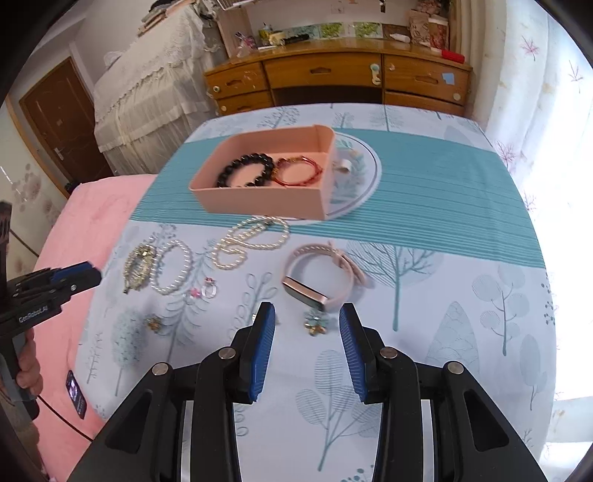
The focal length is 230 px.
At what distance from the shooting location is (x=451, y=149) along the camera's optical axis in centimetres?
28.7

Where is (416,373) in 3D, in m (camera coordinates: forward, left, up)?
(0.065, -0.038, -0.041)

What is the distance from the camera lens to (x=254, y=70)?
0.731 m

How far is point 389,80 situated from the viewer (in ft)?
2.089

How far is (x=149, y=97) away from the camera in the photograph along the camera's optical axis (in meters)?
0.810

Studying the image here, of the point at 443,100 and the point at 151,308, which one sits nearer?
the point at 151,308

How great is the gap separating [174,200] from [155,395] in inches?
13.91

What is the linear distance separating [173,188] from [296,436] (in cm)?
40.9

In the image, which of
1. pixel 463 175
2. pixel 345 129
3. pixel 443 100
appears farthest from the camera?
pixel 443 100

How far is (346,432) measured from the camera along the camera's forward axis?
5.59 inches

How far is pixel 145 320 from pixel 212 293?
0.354 ft

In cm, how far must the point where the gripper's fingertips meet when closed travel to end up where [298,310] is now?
7.7

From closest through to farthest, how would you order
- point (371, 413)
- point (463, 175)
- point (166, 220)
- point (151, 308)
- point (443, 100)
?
point (371, 413) → point (151, 308) → point (463, 175) → point (166, 220) → point (443, 100)

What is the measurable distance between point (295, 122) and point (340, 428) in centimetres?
46.4

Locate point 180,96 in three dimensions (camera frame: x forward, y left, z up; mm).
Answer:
(808, 637, 797)

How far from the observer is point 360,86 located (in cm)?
70.7

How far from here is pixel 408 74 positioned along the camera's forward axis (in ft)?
1.917

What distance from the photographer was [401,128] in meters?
0.329

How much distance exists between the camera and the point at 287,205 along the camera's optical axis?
242 millimetres

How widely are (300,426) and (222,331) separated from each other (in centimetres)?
11.6

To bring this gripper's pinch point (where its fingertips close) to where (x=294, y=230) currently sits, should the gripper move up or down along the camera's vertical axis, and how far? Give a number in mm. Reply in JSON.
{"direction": "up", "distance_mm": 63}

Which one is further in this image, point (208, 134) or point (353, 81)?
point (353, 81)

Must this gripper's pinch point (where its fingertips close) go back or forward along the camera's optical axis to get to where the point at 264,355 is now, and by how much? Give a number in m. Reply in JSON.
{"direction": "back", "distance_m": 0.041}

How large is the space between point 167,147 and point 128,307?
1.331 m

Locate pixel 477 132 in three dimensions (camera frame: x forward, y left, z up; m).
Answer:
(0.308, -0.343, 0.243)

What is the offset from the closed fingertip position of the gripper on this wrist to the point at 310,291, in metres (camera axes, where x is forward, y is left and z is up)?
(0.057, -0.002, 0.006)

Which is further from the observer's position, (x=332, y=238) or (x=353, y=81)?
(x=353, y=81)
